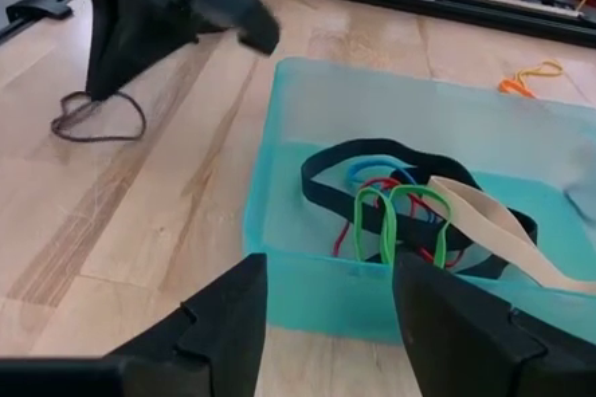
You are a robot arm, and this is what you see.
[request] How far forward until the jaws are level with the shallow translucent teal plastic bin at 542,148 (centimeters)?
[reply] 23.7
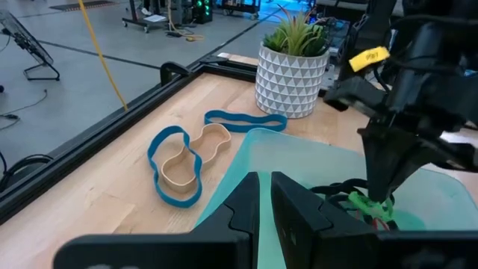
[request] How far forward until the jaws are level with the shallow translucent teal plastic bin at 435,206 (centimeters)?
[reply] 15.0
